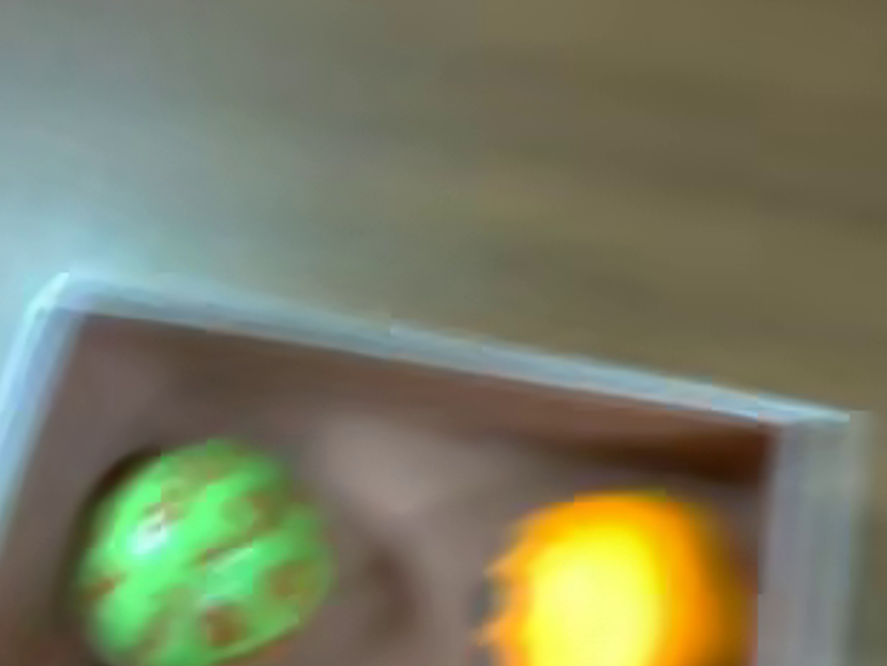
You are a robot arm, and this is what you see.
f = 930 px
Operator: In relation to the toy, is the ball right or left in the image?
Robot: left
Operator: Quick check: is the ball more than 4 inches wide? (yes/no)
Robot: No.
